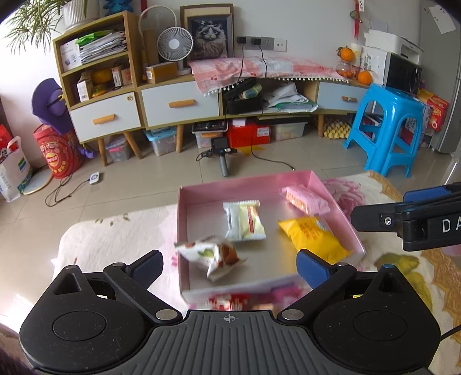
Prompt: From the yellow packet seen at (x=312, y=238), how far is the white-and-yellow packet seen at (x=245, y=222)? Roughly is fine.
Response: 109 millimetres

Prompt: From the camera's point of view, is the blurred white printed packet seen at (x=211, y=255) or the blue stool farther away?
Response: The blue stool

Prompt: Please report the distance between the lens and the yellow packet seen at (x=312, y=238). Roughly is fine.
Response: 265 millimetres

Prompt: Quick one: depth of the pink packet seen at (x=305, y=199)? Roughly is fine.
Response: 318 millimetres

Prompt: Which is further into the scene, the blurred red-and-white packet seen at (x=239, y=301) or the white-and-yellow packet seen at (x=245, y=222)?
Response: The white-and-yellow packet

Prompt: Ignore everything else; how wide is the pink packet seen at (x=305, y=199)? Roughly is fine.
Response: 37 millimetres

